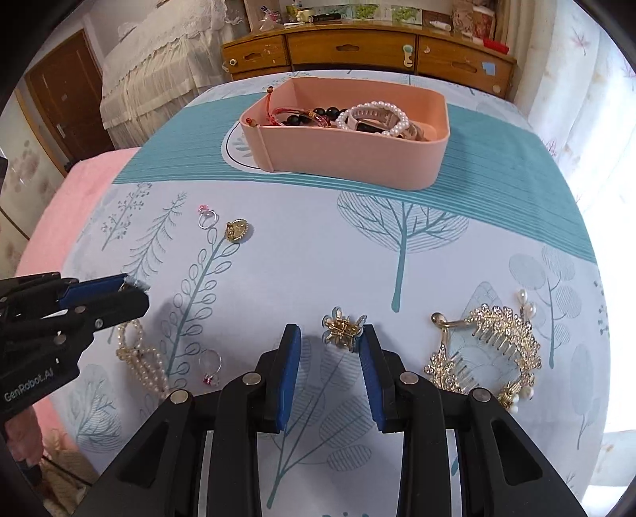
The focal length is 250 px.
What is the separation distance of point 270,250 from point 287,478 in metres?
0.145

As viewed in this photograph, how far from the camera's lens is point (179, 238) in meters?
0.181

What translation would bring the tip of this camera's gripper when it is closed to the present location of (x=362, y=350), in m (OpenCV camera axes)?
(0.015, -0.001, -0.020)

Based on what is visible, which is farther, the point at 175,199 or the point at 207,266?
the point at 175,199

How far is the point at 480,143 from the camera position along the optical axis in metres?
0.207

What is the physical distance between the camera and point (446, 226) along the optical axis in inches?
6.26

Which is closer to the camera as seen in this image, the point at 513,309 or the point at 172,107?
the point at 513,309

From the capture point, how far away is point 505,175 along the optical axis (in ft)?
0.596

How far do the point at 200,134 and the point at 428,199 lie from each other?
12.40 inches

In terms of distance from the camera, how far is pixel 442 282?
0.140m

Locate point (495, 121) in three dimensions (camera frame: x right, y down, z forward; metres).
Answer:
(0.238, -0.217, 0.235)

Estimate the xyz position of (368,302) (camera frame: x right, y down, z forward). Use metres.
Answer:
(0.023, 0.016, 0.140)

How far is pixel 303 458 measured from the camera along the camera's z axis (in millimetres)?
103

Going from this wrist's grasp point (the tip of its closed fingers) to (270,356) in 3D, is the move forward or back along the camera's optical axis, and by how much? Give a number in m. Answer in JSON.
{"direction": "back", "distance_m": 0.035}

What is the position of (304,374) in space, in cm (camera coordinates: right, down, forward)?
(-1.3, 5.5, 12.4)

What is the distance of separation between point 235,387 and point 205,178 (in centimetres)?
22.0

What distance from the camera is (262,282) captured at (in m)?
0.153

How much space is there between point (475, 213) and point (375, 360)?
5.72 inches

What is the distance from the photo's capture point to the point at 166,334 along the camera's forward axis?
0.466 feet

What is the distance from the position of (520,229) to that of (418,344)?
0.134 metres

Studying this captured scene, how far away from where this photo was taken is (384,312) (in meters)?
0.136

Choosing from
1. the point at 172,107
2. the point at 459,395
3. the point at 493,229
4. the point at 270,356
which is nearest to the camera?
the point at 459,395

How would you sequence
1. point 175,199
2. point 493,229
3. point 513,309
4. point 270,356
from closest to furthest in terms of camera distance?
point 270,356 < point 513,309 < point 493,229 < point 175,199

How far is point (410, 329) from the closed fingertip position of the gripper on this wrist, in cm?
4.6

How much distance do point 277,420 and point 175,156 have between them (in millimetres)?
341

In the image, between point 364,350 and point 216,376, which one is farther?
point 216,376

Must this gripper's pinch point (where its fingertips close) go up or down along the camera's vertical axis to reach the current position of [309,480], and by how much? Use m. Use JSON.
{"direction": "down", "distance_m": 0.074}
